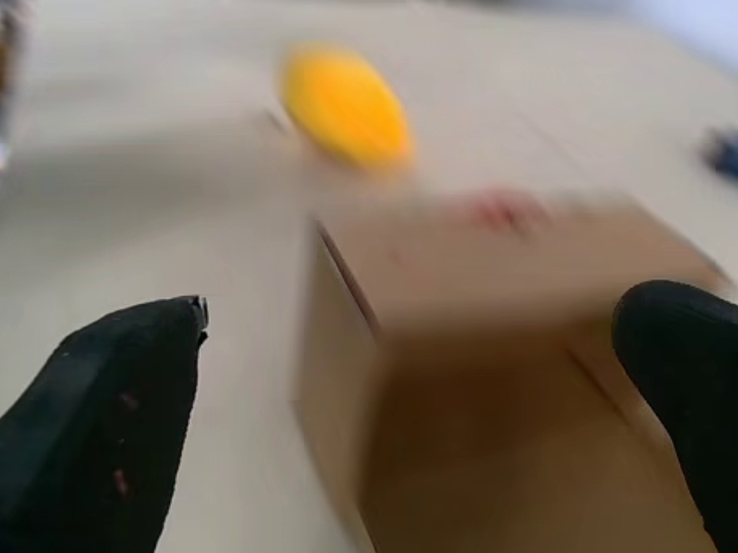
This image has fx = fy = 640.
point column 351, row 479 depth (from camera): 8.5 inches
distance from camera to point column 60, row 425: 2.4 inches
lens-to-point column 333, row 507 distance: 9.3 inches
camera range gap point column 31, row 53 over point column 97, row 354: 17.0 inches
